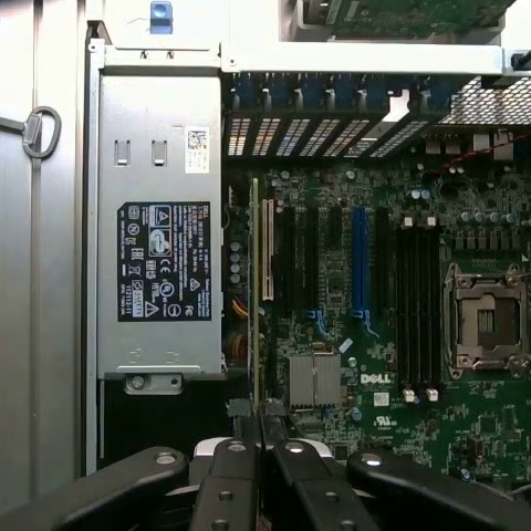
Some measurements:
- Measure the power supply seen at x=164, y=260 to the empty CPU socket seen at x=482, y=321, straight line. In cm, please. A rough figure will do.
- Roughly 31 cm.
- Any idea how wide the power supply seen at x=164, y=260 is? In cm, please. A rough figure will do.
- 7 cm
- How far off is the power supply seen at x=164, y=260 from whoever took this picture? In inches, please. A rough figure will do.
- Roughly 9 in from the viewpoint.
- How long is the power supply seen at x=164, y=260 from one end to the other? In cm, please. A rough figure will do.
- 17 cm end to end.
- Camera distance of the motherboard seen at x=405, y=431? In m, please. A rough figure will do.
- It's about 0.38 m away.
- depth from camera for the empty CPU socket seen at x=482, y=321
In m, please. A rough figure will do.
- Looks like 0.38 m.
